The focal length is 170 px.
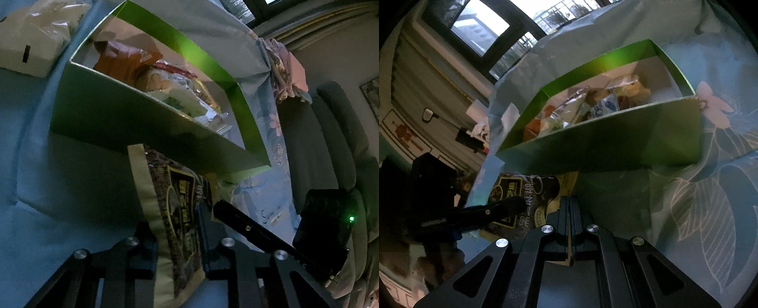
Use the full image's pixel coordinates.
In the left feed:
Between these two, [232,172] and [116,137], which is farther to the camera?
[232,172]

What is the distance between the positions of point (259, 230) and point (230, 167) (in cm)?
9.6

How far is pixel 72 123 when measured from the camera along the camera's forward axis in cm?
10.5

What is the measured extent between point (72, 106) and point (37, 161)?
4.9 cm

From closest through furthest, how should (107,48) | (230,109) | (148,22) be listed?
(107,48)
(148,22)
(230,109)

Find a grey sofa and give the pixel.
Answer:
(336, 155)

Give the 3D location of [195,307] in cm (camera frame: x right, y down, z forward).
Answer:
(0.7, 15.1, 12.1)

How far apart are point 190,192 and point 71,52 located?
0.196 meters

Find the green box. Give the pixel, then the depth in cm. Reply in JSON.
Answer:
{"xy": [116, 122], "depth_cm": 11.4}

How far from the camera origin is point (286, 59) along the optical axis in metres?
0.658

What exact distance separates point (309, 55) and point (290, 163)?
0.994 m

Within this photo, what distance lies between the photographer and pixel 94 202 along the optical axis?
0.372 feet

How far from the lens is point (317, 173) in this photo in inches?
29.23

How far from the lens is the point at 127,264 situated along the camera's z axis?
0.193 ft

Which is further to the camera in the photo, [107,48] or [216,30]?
[216,30]

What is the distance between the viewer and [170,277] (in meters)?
0.071

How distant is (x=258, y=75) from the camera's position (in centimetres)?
67.5

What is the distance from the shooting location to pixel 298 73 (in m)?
0.704

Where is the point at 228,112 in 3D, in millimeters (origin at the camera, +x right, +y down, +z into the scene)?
(76, -81, 327)
